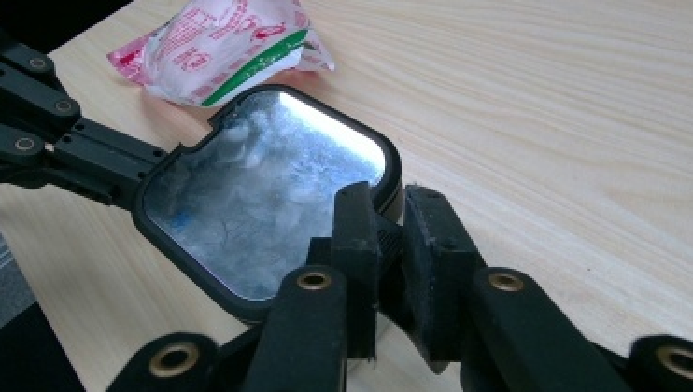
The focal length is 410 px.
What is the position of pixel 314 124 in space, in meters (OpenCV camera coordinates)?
(-0.011, -0.024, 0.138)

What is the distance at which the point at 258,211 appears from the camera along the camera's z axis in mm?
136

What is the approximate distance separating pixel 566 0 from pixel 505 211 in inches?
7.75

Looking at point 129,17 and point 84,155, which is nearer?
point 84,155

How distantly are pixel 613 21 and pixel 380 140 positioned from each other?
255 millimetres

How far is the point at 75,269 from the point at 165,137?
0.11m

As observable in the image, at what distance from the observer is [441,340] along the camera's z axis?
7.8 centimetres

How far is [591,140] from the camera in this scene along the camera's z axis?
8.86 inches

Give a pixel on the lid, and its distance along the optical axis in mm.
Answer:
[266,193], 138 mm

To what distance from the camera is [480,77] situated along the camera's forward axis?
27.1cm

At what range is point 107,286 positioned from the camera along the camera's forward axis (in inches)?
9.30

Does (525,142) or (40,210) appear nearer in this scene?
(525,142)

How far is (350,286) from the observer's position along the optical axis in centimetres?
7.6

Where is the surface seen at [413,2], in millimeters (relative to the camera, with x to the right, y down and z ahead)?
(57, -163, 338)

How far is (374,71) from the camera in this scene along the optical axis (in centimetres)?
29.7

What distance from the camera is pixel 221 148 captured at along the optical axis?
0.15 m

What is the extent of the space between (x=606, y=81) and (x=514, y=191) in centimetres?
10.4

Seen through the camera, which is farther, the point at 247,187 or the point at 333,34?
the point at 333,34
